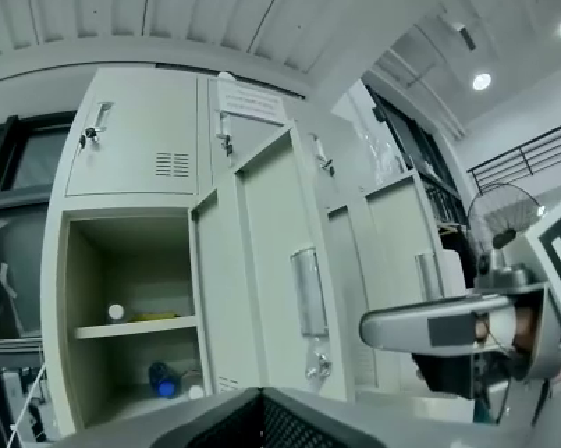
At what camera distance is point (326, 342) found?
176 millimetres

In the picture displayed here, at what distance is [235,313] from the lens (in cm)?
26.5

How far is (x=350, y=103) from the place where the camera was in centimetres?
209.7

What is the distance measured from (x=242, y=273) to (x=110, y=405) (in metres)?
0.520

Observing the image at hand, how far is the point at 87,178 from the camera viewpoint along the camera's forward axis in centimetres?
31.3

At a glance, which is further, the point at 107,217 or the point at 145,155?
the point at 145,155

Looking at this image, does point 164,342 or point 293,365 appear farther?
point 164,342

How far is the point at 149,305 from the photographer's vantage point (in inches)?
22.99

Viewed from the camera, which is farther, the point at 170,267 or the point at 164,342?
the point at 170,267

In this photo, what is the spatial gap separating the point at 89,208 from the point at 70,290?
15.7 centimetres

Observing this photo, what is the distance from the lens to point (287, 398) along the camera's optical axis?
0.077 m

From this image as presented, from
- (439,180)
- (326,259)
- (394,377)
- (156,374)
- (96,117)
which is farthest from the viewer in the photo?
(439,180)

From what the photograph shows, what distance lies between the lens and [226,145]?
18.65 inches

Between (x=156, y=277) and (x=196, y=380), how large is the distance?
384 mm

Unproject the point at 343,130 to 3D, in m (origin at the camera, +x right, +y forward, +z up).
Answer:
(0.237, 0.803, 0.362)

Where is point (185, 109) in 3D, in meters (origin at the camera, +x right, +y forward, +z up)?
(-0.224, 0.490, 0.299)

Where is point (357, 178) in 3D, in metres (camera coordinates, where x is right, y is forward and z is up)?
(0.252, 0.706, 0.155)

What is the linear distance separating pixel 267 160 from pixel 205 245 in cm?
18.6

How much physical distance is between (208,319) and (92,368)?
0.331m

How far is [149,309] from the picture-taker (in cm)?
57.9

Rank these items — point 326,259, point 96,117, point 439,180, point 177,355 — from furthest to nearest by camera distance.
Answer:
1. point 439,180
2. point 177,355
3. point 96,117
4. point 326,259

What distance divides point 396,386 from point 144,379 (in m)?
0.730

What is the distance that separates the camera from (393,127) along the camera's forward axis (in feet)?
10.795
